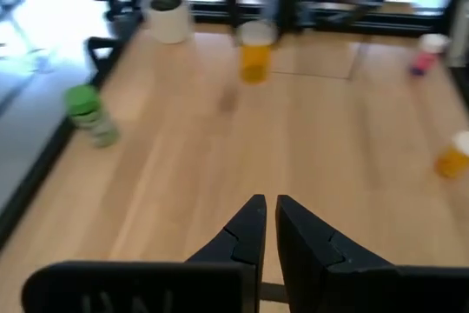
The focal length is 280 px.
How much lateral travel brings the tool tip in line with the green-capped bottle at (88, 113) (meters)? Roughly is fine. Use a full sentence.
Relative to the jaws, the side-to-side position of the green-capped bottle at (88, 113) is 0.25 meters to the left.
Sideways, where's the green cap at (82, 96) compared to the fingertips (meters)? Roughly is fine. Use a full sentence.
Measured sideways from the fingers, the position of the green cap at (82, 96) is 0.25 meters to the left.
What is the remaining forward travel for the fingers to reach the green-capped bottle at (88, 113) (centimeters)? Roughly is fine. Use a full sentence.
Along the gripper's pointing direction, the green-capped bottle at (88, 113) lies ahead of the fingertips by 32 centimeters.
